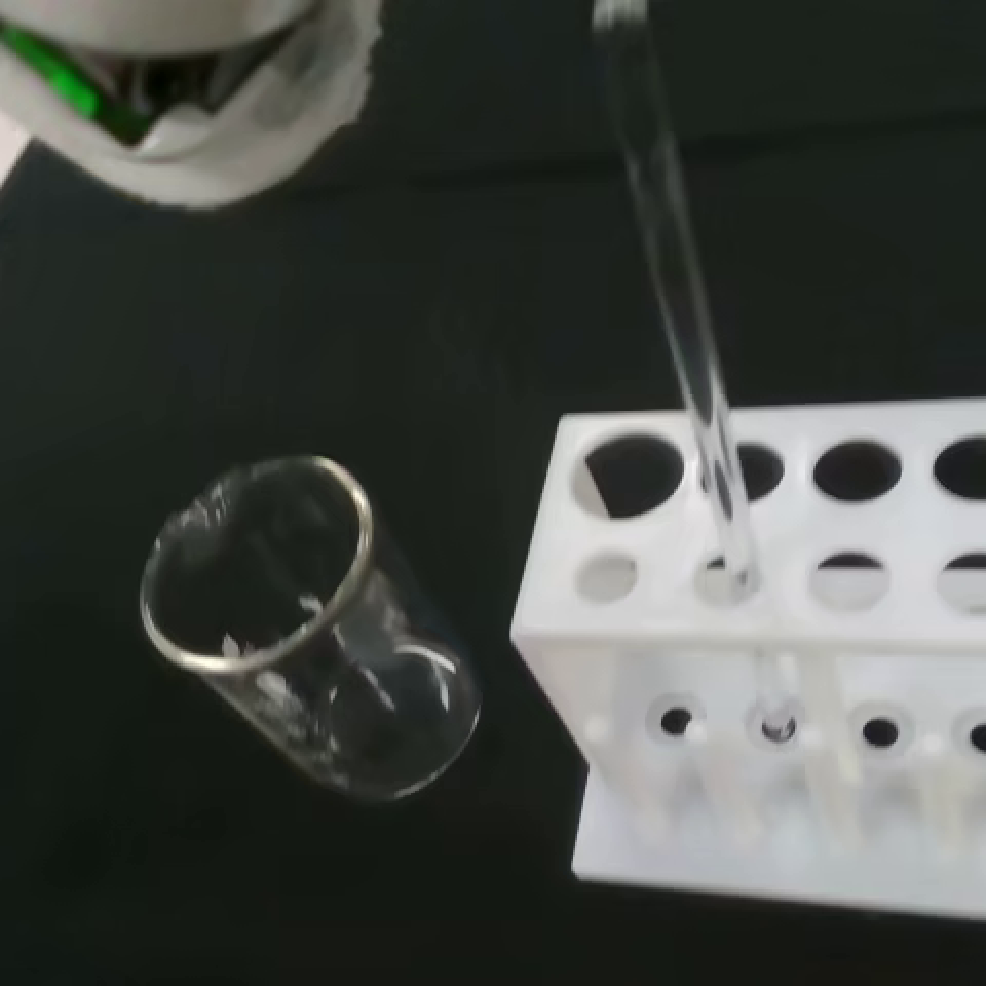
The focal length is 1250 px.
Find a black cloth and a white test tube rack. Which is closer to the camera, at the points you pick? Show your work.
Black cloth: at (945, 204), depth ≈ 47.7 cm
White test tube rack: at (968, 625), depth ≈ 27.5 cm
Comparison: 27.5 < 47.7
Closer: white test tube rack
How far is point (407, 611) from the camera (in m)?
0.36
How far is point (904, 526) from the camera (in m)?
0.29
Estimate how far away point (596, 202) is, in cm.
53.7
